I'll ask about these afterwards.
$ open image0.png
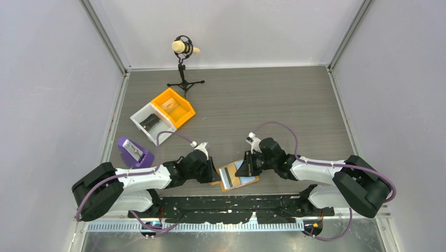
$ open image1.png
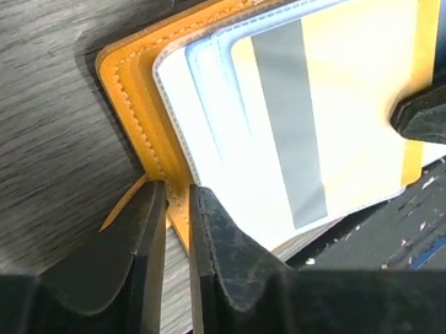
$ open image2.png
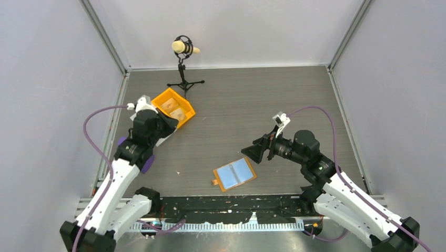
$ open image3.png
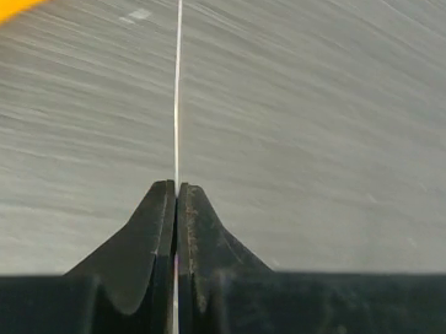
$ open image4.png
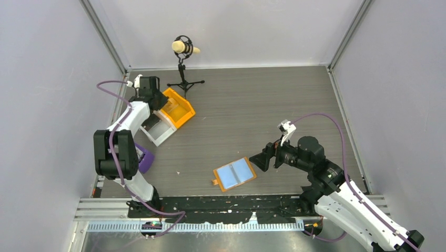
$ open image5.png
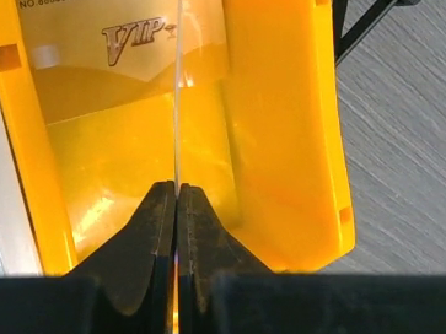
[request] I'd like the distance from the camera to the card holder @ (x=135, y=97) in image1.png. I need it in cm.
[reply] 12.8
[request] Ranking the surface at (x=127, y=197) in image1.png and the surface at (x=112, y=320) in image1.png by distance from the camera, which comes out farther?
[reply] surface at (x=127, y=197) in image1.png
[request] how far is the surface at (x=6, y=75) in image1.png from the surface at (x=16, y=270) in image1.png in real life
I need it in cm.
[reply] 5.1
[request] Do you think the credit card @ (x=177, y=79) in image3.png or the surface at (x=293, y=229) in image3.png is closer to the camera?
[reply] credit card @ (x=177, y=79) in image3.png
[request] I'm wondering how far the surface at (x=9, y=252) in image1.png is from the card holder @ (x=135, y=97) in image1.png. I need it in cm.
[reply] 5.0
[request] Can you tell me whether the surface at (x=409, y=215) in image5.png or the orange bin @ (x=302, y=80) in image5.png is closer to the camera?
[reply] orange bin @ (x=302, y=80) in image5.png
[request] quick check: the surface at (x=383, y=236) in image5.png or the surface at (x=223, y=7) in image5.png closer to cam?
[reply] surface at (x=223, y=7) in image5.png
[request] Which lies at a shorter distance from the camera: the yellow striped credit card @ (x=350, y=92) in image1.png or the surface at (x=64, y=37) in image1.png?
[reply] surface at (x=64, y=37) in image1.png
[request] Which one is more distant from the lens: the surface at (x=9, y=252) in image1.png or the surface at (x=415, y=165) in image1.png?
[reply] surface at (x=415, y=165) in image1.png
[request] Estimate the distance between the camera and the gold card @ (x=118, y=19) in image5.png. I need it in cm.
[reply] 21.4
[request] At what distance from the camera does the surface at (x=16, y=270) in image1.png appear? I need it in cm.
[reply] 13.3
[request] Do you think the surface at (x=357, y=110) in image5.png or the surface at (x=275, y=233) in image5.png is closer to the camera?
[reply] surface at (x=275, y=233) in image5.png
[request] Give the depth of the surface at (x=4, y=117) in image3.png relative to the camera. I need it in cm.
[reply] 31.7
